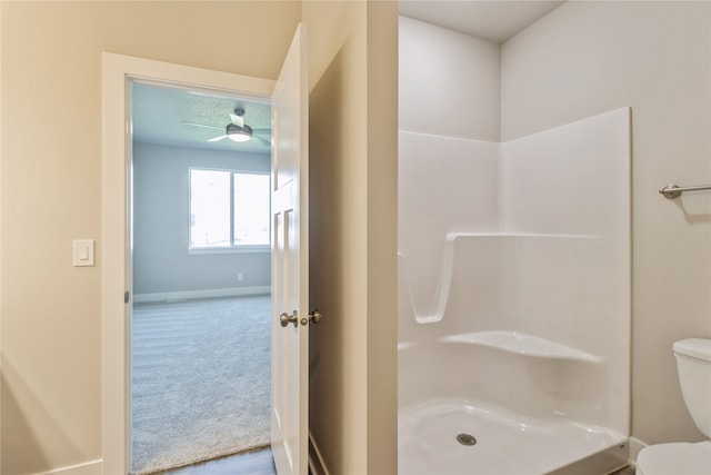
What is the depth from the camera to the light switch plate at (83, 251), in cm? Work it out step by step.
Opposite edges: (83, 239), (83, 266)
Actual size parallel to the image plane ~ 13.0 cm
Apparent size = 266 - 239 = 27 px
Focal length ~ 330 px
Distance = focal length * actual size / apparent size = 330 * 13.0 / 27 = 158.9 cm
